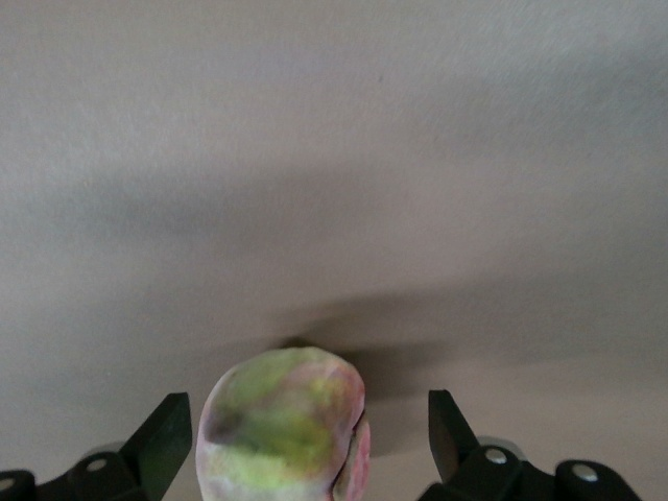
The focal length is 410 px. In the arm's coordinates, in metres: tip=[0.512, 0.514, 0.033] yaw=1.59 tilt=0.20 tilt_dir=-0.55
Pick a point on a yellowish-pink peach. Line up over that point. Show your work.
Yellowish-pink peach: pixel (282, 427)
Going straight down, the gripper lands at: (309, 399)
Gap right in the picture: about -0.007 m
Gap up in the picture: about 0.002 m
Picture right, in the arm's axes = (cos(yaw), sin(yaw)) = (cos(1.59), sin(1.59)) = (-0.019, 1.000)
Picture up, in the arm's axes = (-sin(yaw), cos(yaw)) = (-1.000, -0.019)
Move = gap right * picture right + gap up * picture up = -0.007 * (-0.019, 1.000) + 0.002 * (-1.000, -0.019) = (-0.002, -0.007) m
New position = tip + move = (0.512, 0.514) + (-0.002, -0.007) = (0.510, 0.507) m
Distance to move = sqrt((-0.002)^2 + (-0.007)^2) = 0.007 m
Lined up before moving (within 0.02 m)? 0.007 < 0.02, so yes
